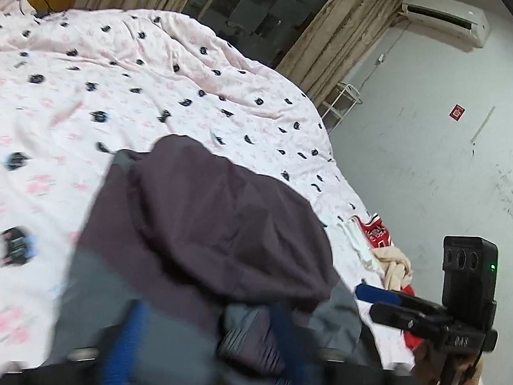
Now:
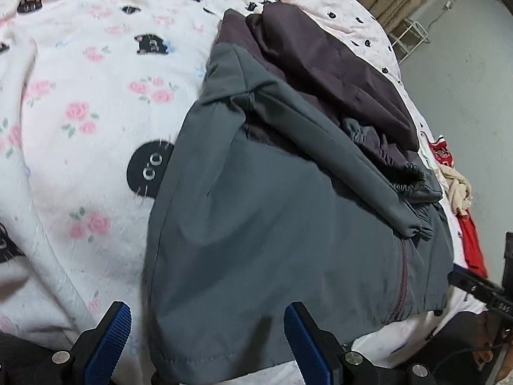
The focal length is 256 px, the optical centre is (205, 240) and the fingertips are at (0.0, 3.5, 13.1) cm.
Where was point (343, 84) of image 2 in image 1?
[226, 265]
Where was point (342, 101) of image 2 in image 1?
[221, 293]
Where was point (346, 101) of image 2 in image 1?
[226, 292]
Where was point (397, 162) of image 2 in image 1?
[280, 361]
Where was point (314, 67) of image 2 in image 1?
[193, 245]
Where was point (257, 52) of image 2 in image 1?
[128, 235]
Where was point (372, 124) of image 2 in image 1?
[262, 302]
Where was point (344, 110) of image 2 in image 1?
[227, 298]
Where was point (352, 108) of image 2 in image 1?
[234, 296]
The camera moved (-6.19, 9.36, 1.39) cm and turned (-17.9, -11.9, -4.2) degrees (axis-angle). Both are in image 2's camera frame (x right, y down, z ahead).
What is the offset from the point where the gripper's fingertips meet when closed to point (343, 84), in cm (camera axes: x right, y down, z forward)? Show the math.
In image 1: (226, 265)
Lens distortion: too large to triangulate
Depth ≈ 16.2 cm
Right of the camera ≈ 11.6 cm
Down from the camera ≈ -13.0 cm
Offset = (right, down, depth) − fingertips = (11.6, -13.0, 16.2) − (0.0, 3.5, 13.1) = (11.6, -16.5, 3.1) cm
Between the fingers? no
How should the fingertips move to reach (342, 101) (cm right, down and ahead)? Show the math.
In image 1: (221, 293)
Lens distortion: too large to triangulate
Depth ≈ 16.0 cm
Right of the camera ≈ 10.9 cm
Down from the camera ≈ -11.0 cm
Offset = (right, down, depth) − fingertips = (10.9, -11.0, 16.0) − (0.0, 3.5, 13.1) = (10.9, -14.5, 2.9) cm
Between the fingers? no
